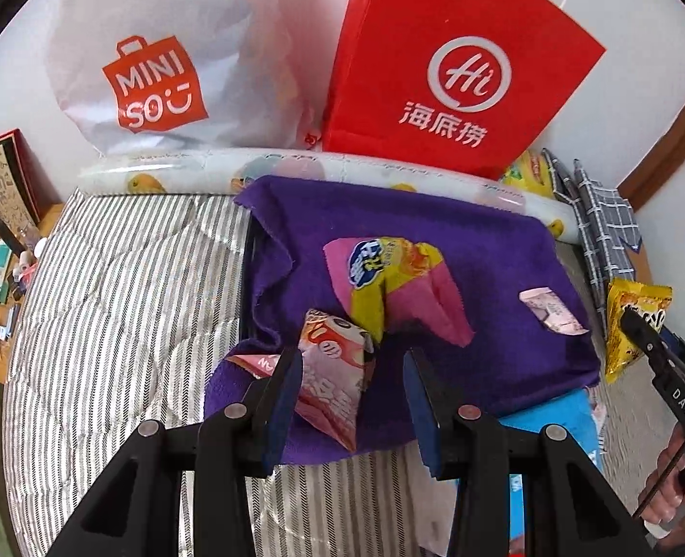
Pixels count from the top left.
Input: Which is nearest the camera out of point (209, 93) and point (361, 535)?
Output: Point (361, 535) is nearer the lens.
Input: What depth does the camera see point (108, 207) at, in cm?
Output: 23 cm or so.
Input: Next, the distance between point (209, 93) and point (259, 360). I need it in cm.
Output: I'd say 21 cm.
